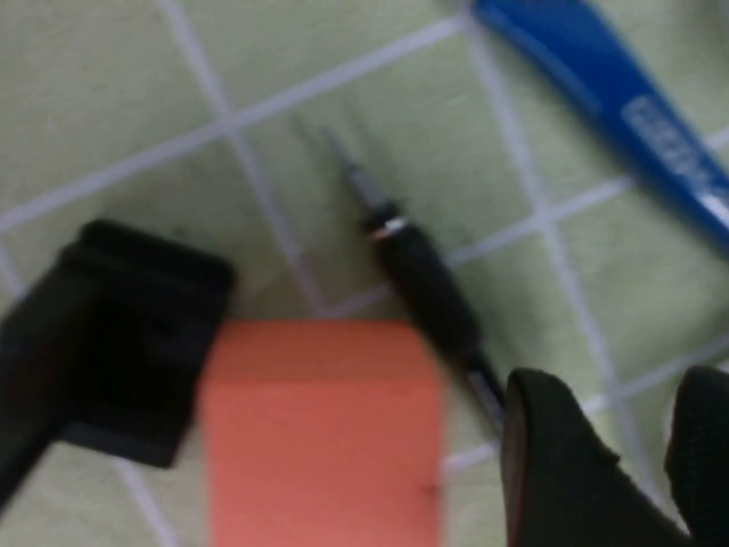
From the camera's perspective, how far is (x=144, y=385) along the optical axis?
4.71 inches

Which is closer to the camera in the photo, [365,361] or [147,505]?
[365,361]

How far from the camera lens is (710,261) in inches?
5.44

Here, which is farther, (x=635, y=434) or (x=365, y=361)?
(x=635, y=434)

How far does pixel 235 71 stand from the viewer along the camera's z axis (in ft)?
0.402

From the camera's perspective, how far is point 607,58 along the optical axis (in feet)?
0.400

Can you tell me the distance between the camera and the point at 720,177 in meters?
0.129

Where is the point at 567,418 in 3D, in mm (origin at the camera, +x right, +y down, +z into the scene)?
(28, 17, 93)

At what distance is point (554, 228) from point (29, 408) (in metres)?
0.096

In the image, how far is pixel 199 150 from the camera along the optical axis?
12.4 centimetres

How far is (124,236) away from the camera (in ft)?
0.400

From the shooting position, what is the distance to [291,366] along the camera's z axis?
0.105m

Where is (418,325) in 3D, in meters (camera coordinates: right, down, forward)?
(0.011, 0.007, 0.130)

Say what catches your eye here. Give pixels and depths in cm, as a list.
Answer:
- thin black screwdriver (420, 272): 12.3 cm
- orange block (325, 438): 9.9 cm

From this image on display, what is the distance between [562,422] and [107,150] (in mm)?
88

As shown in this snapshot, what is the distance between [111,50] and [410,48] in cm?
5.2

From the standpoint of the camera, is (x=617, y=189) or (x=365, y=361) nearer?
(x=365, y=361)

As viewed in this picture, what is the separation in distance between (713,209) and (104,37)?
11.4cm
